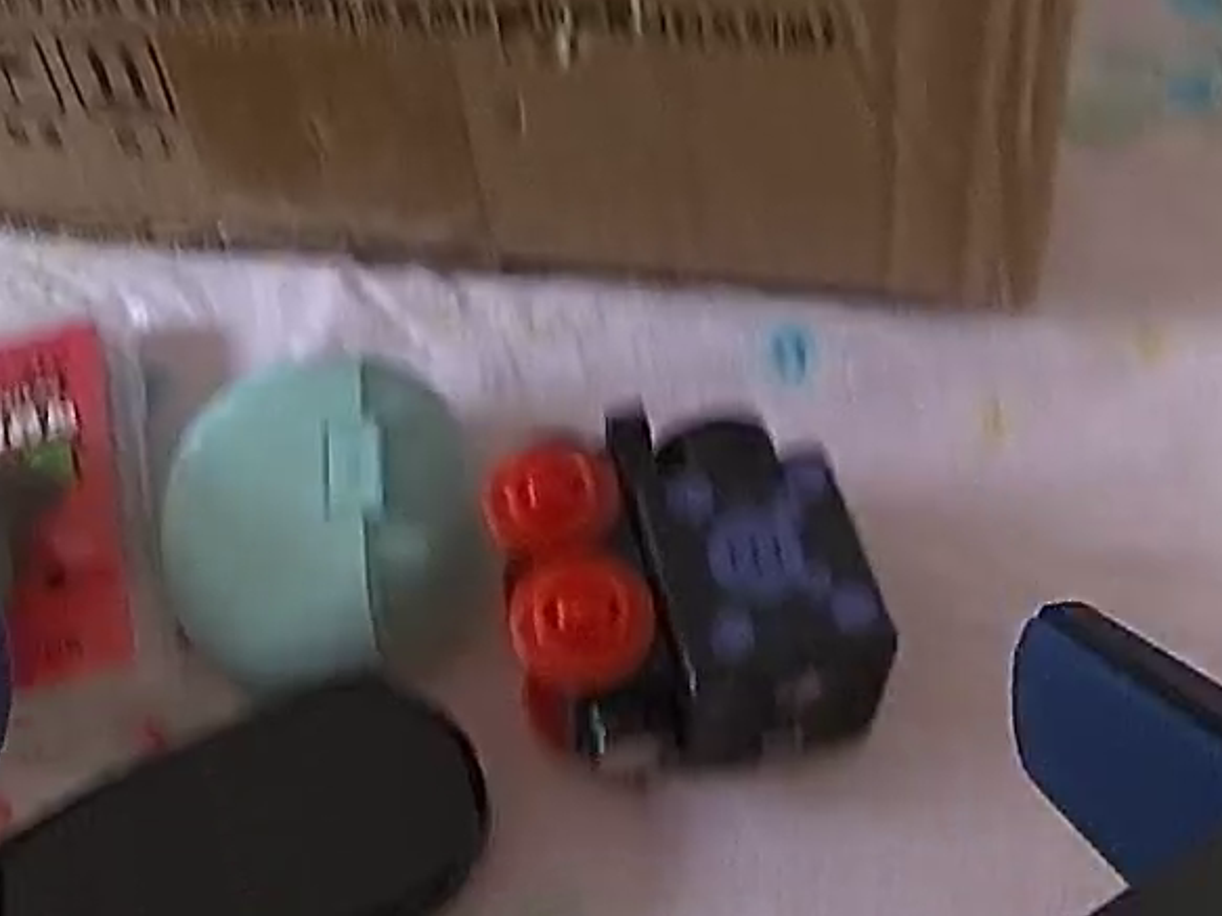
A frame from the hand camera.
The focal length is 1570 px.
Q: Considering only horizontal position, should the round mint case at (319, 495) be moved right or left to be centred in the frame?
A: right
Q: Is the round mint case at (319, 495) narrow enough relative to a 3 centimetres gripper opening? (yes/no)
A: No
